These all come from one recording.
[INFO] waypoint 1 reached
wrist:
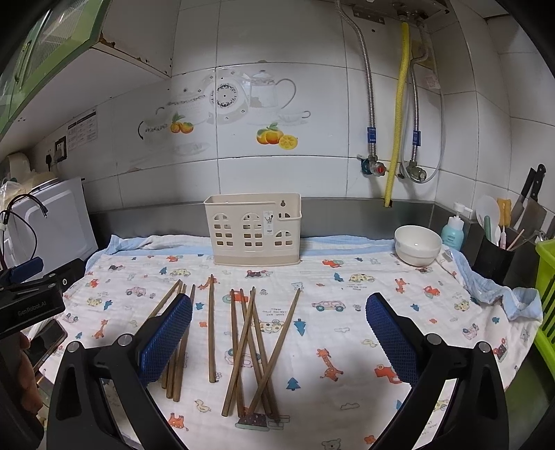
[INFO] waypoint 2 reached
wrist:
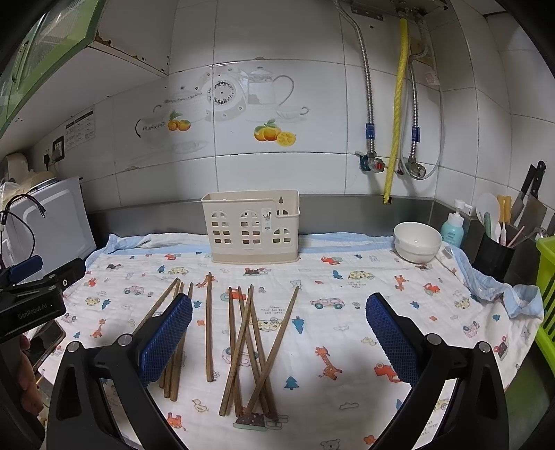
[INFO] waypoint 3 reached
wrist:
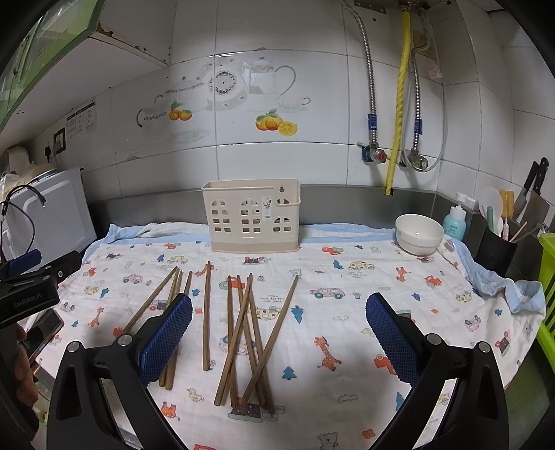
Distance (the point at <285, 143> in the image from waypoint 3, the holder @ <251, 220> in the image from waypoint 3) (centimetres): 21.7
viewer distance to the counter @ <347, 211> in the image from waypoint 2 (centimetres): 54.4
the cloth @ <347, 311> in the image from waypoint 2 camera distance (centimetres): 31.8
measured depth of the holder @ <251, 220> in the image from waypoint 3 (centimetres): 42.1
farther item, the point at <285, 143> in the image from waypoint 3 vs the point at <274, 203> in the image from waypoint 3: point at <285, 143> in the image from waypoint 3
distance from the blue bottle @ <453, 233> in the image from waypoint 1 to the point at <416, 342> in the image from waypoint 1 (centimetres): 52.0
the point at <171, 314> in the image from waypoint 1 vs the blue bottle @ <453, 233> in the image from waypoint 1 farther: blue bottle @ <453, 233> in the image from waypoint 1
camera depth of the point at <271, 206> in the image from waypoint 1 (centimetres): 40.4
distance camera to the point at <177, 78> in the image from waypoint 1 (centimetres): 40.0
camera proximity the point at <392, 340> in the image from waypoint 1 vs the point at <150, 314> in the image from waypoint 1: point at <392, 340> in the image from waypoint 1
